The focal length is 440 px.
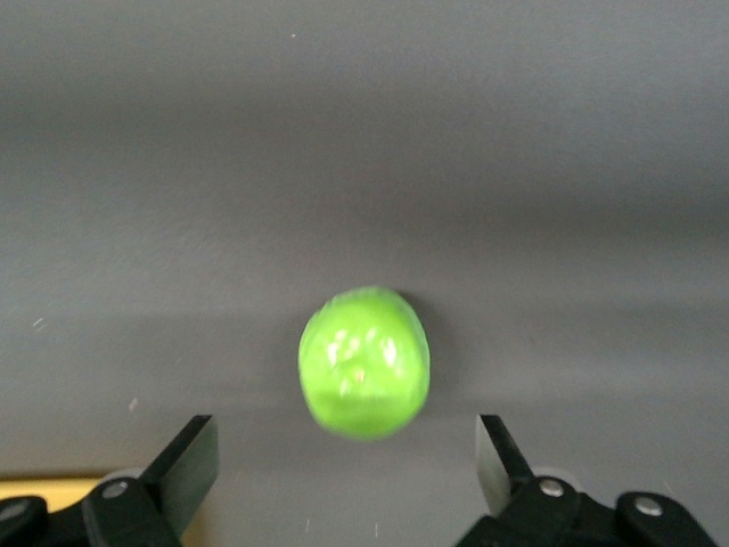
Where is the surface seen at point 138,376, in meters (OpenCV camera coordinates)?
(-0.142, 0.063, 0.271)

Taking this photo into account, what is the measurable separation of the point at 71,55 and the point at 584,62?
31.1cm

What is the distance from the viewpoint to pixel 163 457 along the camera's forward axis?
0.120 metres

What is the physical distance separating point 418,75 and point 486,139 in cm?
5.5

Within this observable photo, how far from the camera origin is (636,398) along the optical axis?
0.258 m

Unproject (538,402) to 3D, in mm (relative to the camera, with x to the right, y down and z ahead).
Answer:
(102, 76, 261)

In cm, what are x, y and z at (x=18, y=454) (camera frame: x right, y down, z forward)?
(-22.0, 11.3, 27.5)

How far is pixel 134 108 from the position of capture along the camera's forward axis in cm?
26.8

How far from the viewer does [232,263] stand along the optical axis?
267 mm

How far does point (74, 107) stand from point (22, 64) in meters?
0.042

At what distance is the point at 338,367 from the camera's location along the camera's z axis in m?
0.200

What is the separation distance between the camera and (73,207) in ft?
0.889

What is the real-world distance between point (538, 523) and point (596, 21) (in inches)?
10.91

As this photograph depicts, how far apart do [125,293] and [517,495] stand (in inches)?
9.95

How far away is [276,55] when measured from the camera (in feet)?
0.865

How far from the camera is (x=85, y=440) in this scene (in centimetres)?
27.3

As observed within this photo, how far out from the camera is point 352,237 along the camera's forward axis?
264 millimetres

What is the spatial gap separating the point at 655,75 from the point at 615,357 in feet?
0.545
